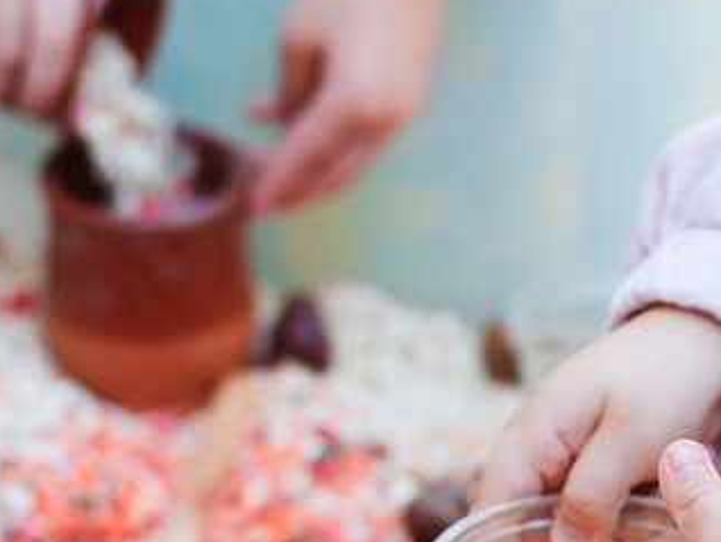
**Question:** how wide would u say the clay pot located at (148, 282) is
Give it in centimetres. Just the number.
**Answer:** 8.4

